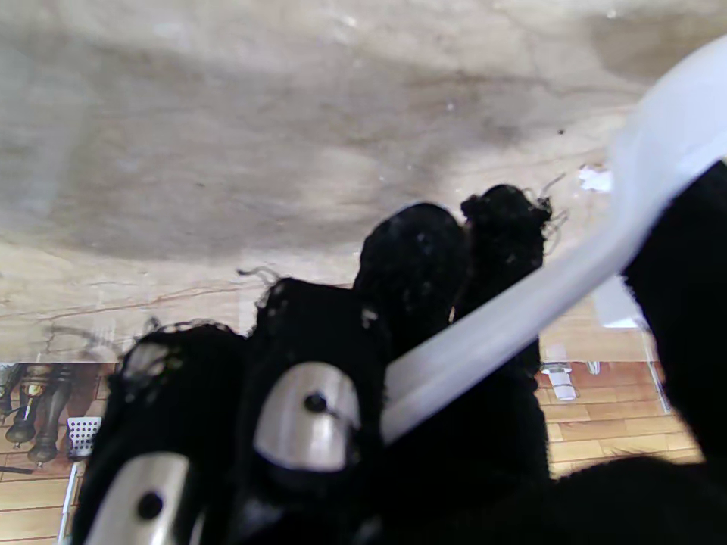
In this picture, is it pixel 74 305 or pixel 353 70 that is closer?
pixel 353 70

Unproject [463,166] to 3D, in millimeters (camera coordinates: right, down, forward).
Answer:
(27, -29, 115)

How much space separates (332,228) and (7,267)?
13.5 cm

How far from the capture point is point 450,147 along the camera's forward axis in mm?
107

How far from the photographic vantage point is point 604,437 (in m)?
0.69

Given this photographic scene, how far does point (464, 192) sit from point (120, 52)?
0.10m

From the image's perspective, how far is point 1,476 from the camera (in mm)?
439

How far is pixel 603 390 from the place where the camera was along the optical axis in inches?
29.00

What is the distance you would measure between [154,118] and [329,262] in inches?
3.85

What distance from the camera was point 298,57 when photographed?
0.253 ft

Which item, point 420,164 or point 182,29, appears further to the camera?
point 420,164

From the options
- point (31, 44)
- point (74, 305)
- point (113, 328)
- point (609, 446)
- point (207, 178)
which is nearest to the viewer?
point (31, 44)

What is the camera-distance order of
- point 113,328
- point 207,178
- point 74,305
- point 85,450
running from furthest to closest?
point 85,450 > point 113,328 > point 74,305 > point 207,178

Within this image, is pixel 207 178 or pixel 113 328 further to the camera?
pixel 113 328

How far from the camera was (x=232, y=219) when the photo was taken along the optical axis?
0.14 meters

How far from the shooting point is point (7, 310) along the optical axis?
21.1 centimetres

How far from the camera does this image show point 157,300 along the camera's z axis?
214 mm

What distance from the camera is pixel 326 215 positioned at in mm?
137

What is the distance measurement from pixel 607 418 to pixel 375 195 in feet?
2.51

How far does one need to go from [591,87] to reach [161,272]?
0.549 ft

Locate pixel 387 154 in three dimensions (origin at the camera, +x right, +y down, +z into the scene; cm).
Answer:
(0.6, -3.1, 10.8)

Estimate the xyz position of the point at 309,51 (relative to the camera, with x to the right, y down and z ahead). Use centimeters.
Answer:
(-1.0, -4.1, 7.6)

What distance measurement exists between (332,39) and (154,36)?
0.03 metres
